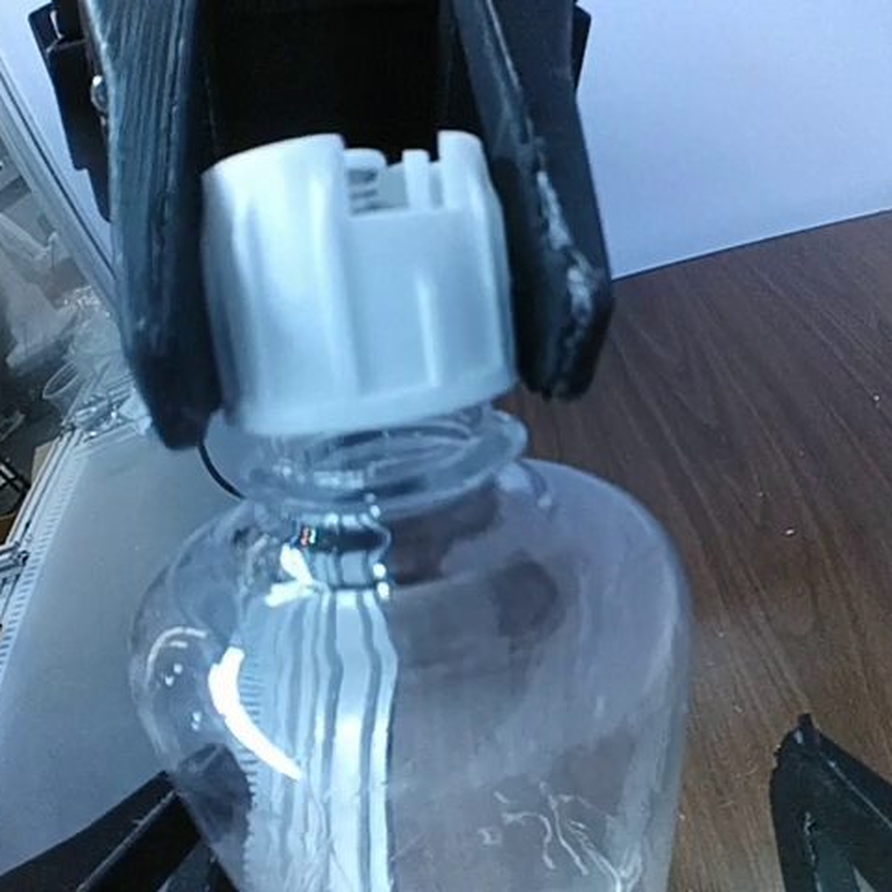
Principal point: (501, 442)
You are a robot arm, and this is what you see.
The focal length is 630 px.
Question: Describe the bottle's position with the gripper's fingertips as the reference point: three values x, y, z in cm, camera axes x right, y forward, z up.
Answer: (-1.0, -3.9, 3.4)

